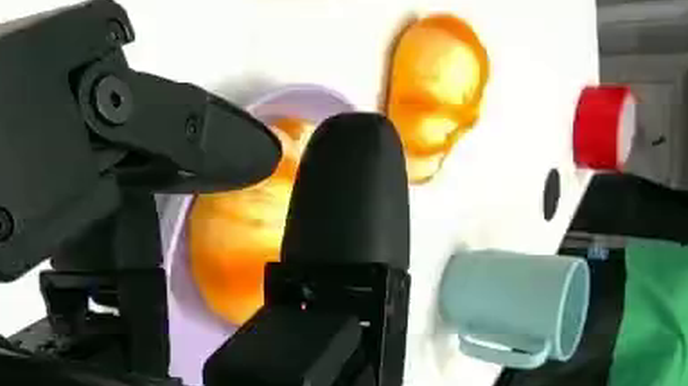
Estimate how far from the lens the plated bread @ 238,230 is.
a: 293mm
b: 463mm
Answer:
a
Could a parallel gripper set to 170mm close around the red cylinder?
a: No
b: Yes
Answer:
b
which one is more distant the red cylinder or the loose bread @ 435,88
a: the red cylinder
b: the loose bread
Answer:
a
